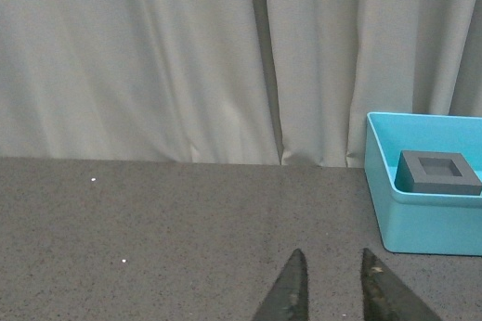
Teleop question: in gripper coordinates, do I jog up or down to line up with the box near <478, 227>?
down
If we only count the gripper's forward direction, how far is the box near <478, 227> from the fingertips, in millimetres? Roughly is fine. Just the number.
291
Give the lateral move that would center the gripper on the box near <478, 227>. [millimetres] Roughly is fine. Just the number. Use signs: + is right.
220
